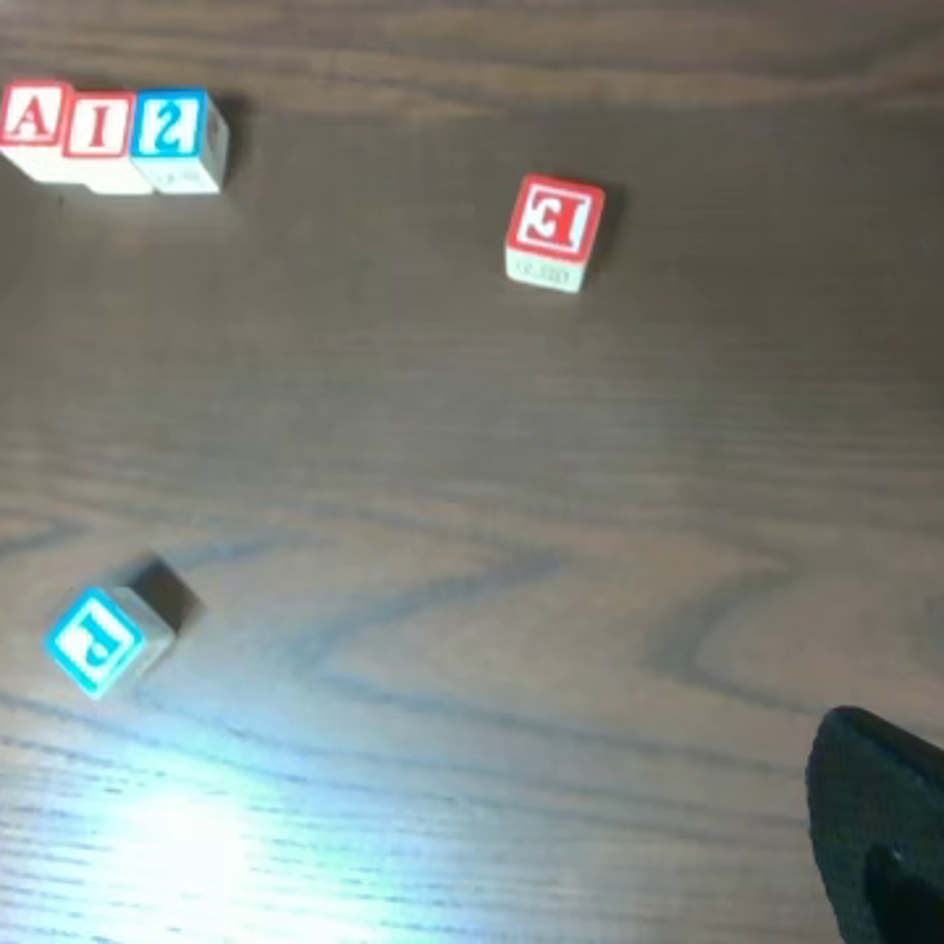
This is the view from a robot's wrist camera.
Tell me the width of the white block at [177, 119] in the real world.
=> 3.7 cm
